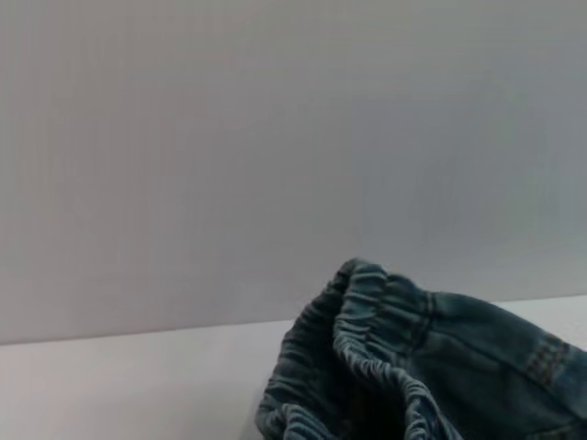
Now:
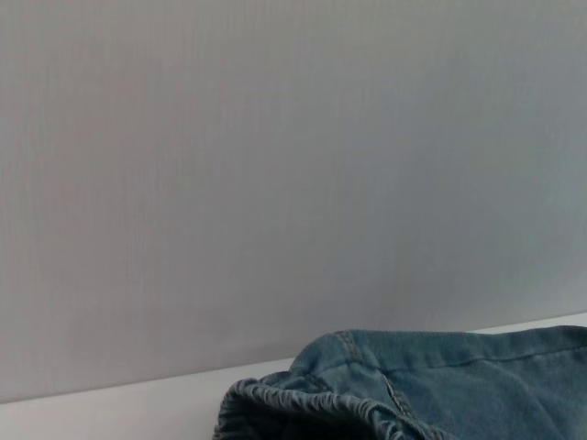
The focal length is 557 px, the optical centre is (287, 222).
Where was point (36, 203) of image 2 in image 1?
[44, 138]
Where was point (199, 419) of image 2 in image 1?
[204, 377]
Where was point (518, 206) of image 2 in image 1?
[552, 175]
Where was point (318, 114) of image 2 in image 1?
[349, 58]
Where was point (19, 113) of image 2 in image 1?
[29, 37]
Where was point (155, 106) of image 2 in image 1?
[174, 38]
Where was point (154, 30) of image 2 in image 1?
out of view
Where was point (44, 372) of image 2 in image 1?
[47, 320]
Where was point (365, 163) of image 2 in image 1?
[394, 117]
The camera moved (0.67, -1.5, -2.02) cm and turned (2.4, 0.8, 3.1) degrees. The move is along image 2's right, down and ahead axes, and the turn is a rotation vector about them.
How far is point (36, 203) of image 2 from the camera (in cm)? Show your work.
In image 1: (44, 138)
Lens distortion: small
With the camera's turn undone = (44, 138) rotated by (-2.4, -0.8, -3.1) degrees = (32, 175)
Shift in y = 175 − 203 = -28 px
Pixels from centre = 175 − 222 = -47 px
Depth = (focal length × move down − pixels from centre × move ahead) / shift = (557 × (-1.5) − (-47) × (-2.02)) / (-28) = (-835.5 − 94.94) / (-28) = -930.44 / (-28) = 33.2 cm
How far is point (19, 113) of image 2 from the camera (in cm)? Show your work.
In image 1: (29, 37)
Lens distortion: small
With the camera's turn undone = (29, 37) rotated by (-2.4, -0.8, -3.1) degrees = (14, 76)
Shift in y = 76 − 113 = -37 px
Pixels from centre = 76 − 222 = -146 px
Depth = (focal length × move down − pixels from centre × move ahead) / shift = (557 × (-1.5) − (-146) × (-2.02)) / (-37) = (-835.5 − 294.92) / (-37) = -1130.42 / (-37) = 30.6 cm
